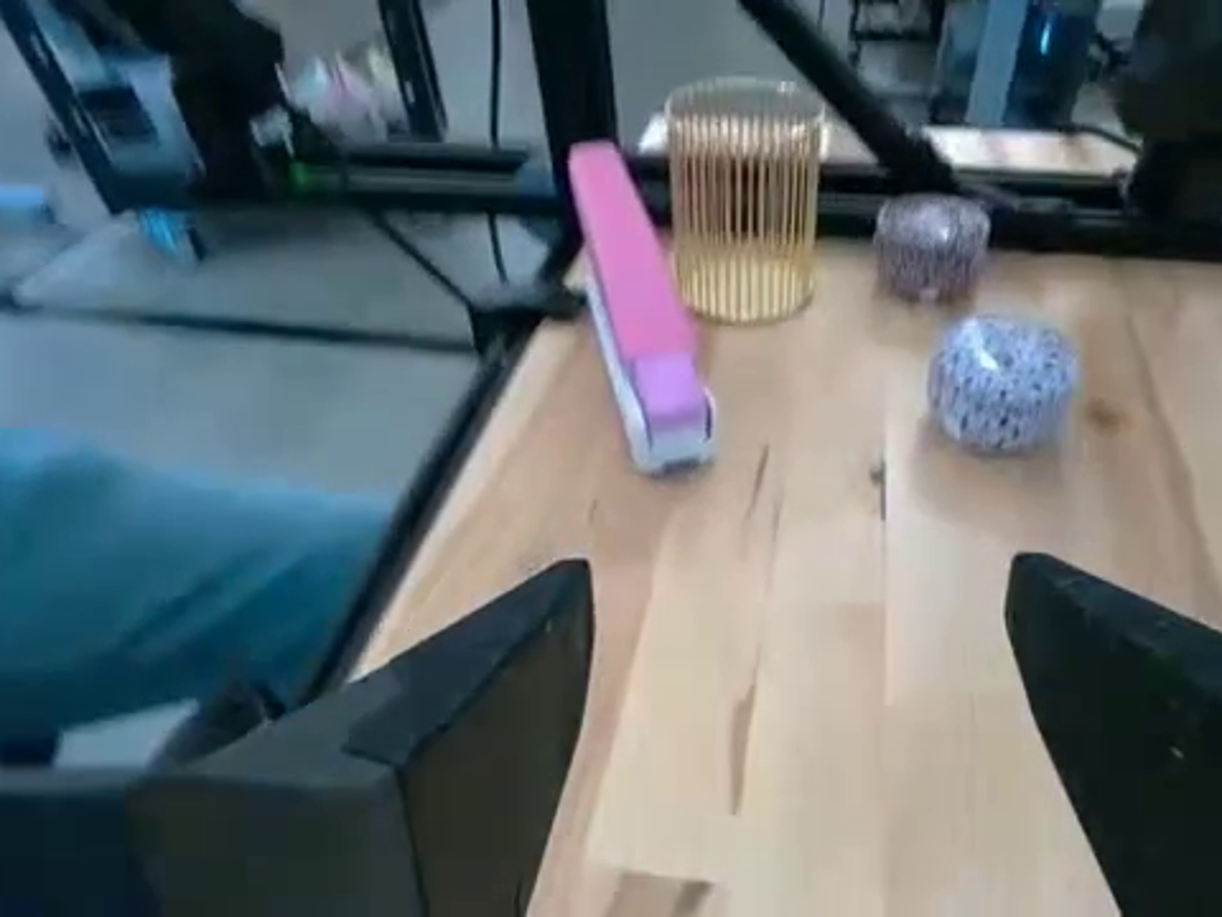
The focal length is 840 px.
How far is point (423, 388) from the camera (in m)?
1.68
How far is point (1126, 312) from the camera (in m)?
0.45
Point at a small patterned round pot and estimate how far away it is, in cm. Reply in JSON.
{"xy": [1004, 370], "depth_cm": 34.4}
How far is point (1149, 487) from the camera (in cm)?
35.1
